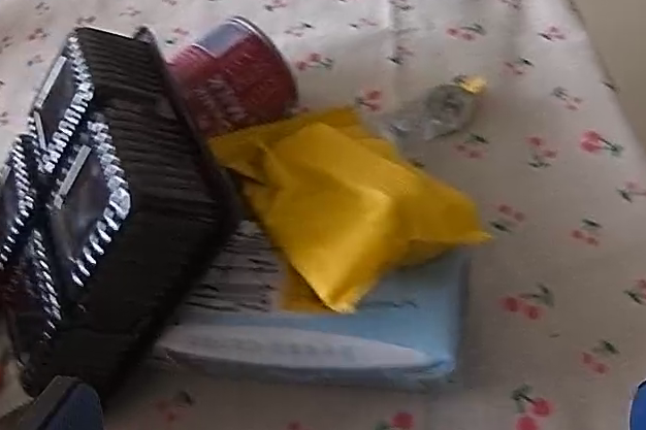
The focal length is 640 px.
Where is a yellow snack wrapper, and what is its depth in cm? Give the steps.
Position in the image: (332, 194)
Edge pixels: (271, 241), (402, 156)
Size in the image = √((402 - 271)² + (241 - 156)²) = 156 px
True size ≈ 5.2 cm
Depth = focal length × true size / size in the image = 640 × 5.2 / 156 = 21.3 cm
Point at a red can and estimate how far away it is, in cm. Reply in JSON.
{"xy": [235, 77], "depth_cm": 25.6}
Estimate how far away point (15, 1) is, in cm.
39.6
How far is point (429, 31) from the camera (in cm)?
31.6
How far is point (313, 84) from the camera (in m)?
0.305
